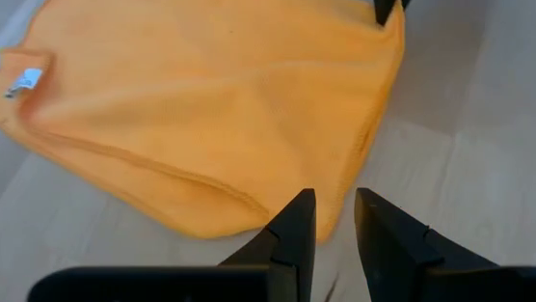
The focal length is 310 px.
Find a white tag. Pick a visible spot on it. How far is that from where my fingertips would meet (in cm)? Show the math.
Where the fingertips would meet: at (331, 207), depth ≈ 11.0 cm
White tag: at (26, 78), depth ≈ 24.5 cm
Forward = object depth − fingertip depth = 24.5 − 11.0 = 13.5 cm
Right of the fingertips ≈ -22.9 cm
Down from the fingertips ≈ -7.8 cm
Distance = √(forward² + right² + down²) = √(13.5² + (-22.9)² + (-7.8)²) = 27.7 cm
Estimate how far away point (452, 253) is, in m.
0.062
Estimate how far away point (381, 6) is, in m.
0.206
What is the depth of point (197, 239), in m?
0.195
